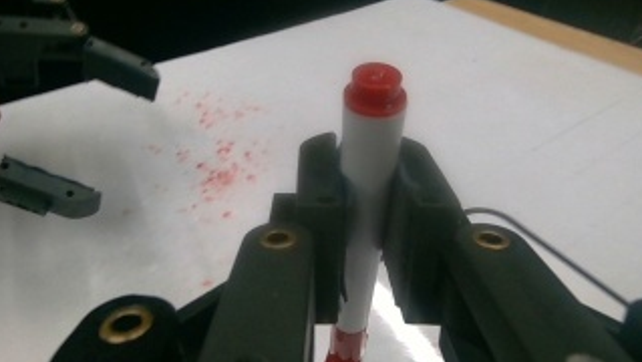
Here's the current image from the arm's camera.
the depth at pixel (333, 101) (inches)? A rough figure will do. Around 13 inches.
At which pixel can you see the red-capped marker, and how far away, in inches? (367, 167), 3 inches
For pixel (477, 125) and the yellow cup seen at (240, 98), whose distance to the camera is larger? There isn't a yellow cup in this view.
